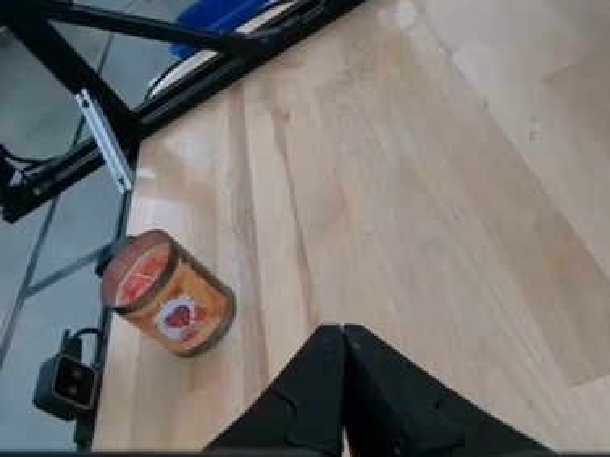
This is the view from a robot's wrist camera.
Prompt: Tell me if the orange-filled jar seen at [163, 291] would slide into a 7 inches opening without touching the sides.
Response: Yes

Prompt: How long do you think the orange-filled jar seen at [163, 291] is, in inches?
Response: ~4.4 inches

